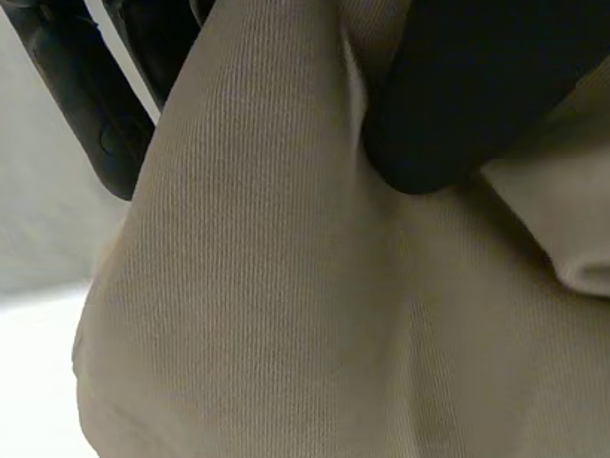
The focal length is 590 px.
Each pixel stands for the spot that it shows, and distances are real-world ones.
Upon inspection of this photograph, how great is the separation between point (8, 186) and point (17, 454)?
31.4cm

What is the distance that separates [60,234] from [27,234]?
1.27 inches

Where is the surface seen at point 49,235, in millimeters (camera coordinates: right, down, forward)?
(-270, 7, 611)

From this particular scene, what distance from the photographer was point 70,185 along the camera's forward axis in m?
0.613

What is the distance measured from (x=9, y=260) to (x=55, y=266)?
0.046 metres

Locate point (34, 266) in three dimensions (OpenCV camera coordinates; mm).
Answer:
(-284, 40, 610)

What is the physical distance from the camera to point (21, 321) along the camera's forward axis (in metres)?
0.581

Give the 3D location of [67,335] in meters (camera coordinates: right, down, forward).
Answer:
(-0.215, 0.096, 0.531)

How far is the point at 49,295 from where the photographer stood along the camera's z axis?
2.040 ft

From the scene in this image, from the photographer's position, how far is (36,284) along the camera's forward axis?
614 millimetres

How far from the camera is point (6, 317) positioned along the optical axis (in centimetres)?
60.1

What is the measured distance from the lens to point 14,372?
0.459 m

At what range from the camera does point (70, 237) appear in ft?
2.043

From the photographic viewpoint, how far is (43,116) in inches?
23.16

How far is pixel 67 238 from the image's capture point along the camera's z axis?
2.038 ft
